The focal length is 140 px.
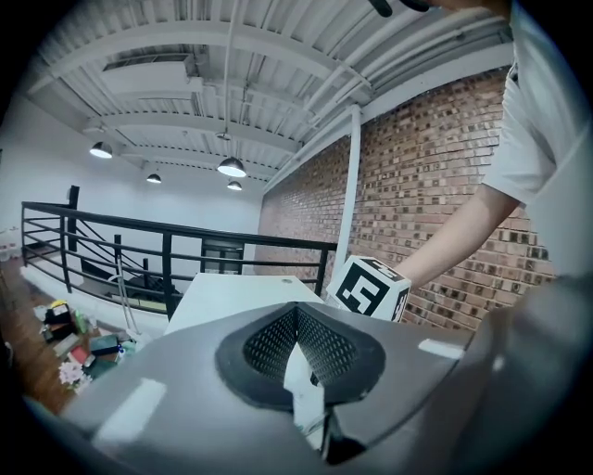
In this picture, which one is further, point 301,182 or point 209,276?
point 301,182

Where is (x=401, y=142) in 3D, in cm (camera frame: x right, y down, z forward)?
(89.7, -78.8, 88.5)

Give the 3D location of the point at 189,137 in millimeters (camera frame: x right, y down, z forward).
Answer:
(-2837, -2612, 2743)

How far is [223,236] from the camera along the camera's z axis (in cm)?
103.2

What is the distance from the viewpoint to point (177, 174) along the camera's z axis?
436.1 centimetres

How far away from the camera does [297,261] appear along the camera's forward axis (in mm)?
2374

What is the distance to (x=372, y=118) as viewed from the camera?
115.9 centimetres

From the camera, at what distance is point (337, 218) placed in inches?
63.32

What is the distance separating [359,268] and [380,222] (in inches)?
44.96

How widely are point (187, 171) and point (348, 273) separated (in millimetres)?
6737

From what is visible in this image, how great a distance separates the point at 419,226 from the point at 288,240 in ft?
3.37

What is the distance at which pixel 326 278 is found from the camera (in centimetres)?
164.0

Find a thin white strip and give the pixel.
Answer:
(303,391)

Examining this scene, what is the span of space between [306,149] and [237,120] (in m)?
1.55

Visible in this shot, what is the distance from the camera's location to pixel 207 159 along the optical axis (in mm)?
3736

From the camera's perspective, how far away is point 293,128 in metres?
2.40

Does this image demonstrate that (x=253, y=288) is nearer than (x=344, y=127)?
Yes

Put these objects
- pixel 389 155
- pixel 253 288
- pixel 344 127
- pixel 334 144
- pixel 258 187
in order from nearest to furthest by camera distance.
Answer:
pixel 253 288, pixel 389 155, pixel 344 127, pixel 334 144, pixel 258 187
